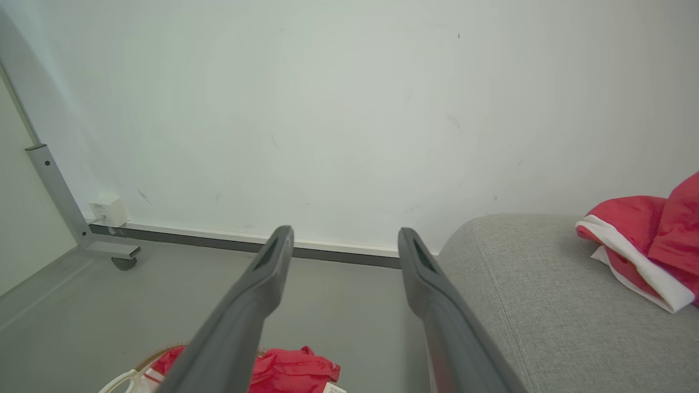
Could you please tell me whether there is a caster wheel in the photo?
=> Yes, there is a dark caster wheel on the left side.
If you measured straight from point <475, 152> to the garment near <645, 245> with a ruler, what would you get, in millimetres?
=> about 390 mm
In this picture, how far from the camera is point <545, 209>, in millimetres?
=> about 643 mm
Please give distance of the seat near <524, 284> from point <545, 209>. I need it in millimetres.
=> about 460 mm
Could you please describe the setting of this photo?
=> It is an indoor space with a plain white wall and a smooth grey floor.
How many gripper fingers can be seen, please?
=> There are two gripper fingers in view.
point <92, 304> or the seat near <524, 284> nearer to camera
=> the seat near <524, 284>
